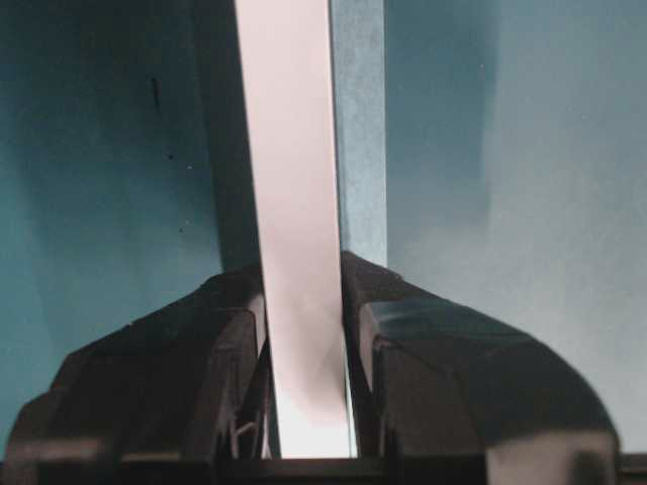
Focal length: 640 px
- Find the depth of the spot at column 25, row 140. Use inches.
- 6.5 inches or so.
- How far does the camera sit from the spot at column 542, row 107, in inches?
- I'd estimate 6.2 inches.
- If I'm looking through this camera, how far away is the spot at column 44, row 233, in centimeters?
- Looks like 17.5 centimeters.
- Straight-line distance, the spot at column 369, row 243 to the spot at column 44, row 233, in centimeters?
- Best guess: 8.8 centimeters.
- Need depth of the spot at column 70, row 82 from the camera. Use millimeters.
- The depth is 159 millimeters.
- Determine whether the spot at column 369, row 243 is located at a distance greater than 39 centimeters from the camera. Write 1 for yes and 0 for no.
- 0
